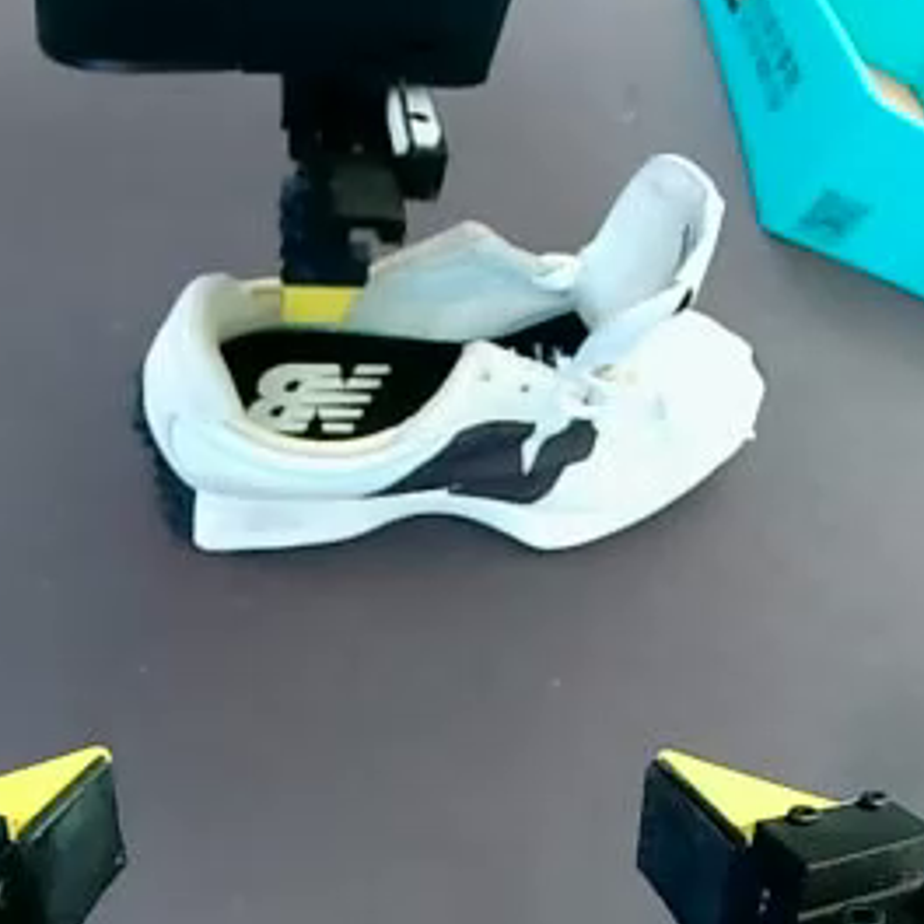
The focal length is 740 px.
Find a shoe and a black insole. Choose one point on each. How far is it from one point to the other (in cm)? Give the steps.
Shoe: pixel (533, 397), depth ≈ 26.9 cm
Black insole: pixel (316, 386), depth ≈ 30.5 cm
Difference across the image ≈ 8.4 cm
Depth difference = 30.5 - 26.9 = 3.6 cm
Distance = sqrt(difference across the image^2 + depth difference^2) = sqrt(8.4^2 + 3.6^2) = 9.1 cm
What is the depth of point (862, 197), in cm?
38.7
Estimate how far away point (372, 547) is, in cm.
33.0
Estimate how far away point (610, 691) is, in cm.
32.2
